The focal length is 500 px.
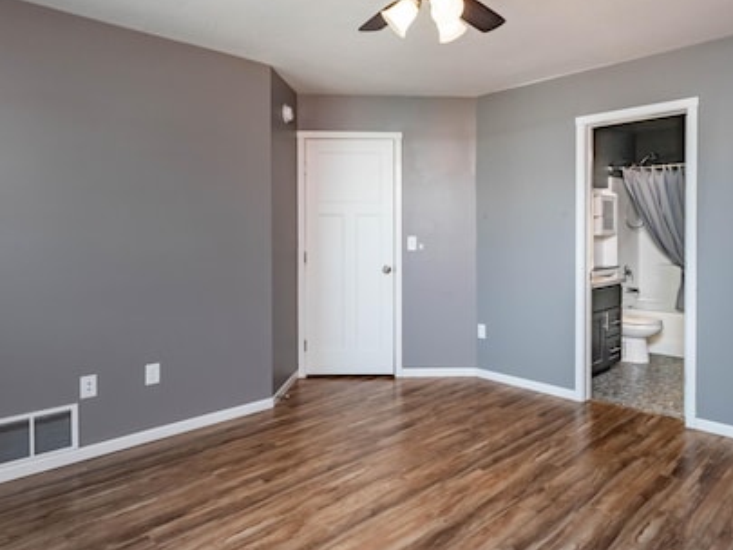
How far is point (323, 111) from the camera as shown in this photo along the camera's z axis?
425 cm

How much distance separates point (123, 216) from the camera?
307cm

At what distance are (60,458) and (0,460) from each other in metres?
0.25

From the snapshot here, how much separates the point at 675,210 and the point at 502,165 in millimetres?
2052

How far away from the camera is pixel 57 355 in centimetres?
288

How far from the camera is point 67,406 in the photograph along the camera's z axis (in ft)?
9.62

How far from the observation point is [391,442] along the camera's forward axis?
3.01 m

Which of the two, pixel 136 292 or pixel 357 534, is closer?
pixel 357 534

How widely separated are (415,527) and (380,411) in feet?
4.56

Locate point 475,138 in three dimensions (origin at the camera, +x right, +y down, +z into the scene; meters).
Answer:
(0.95, -1.18, 4.22)

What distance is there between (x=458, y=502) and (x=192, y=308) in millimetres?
2016

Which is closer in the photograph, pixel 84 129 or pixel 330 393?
pixel 84 129

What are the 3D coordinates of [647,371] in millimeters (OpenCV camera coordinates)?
(2534, 869, 4295)

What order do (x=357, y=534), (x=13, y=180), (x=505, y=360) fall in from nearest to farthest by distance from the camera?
(x=357, y=534) < (x=13, y=180) < (x=505, y=360)

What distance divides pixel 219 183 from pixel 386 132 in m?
1.52

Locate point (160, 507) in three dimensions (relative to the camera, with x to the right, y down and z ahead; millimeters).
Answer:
(-915, 1050, 2439)

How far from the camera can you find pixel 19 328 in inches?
109

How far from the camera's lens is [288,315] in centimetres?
409

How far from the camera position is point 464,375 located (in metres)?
4.30

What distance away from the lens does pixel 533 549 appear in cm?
195

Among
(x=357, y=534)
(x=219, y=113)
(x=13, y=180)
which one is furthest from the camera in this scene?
(x=219, y=113)

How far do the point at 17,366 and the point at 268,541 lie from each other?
1631mm

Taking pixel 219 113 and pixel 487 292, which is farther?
pixel 487 292
